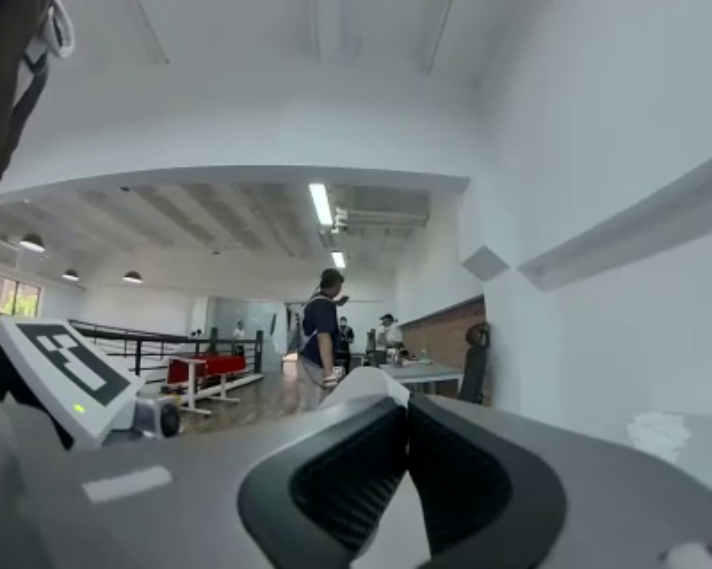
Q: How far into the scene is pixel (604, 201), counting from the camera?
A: approx. 0.67 m
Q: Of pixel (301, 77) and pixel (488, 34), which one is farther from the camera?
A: pixel (301, 77)
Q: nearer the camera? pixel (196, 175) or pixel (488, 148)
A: pixel (488, 148)
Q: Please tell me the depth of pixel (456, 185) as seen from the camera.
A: approx. 1.67 m
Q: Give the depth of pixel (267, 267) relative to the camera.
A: approx. 5.70 m
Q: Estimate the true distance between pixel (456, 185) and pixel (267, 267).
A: approx. 4.77 m
